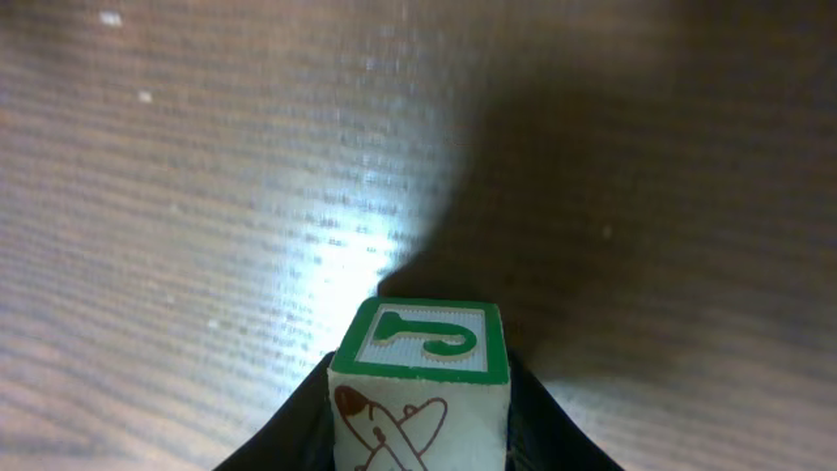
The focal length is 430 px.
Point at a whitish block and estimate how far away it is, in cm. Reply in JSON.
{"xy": [420, 390], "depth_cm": 7.0}
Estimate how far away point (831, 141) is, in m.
0.07
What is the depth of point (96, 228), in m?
0.11
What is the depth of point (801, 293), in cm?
7.8
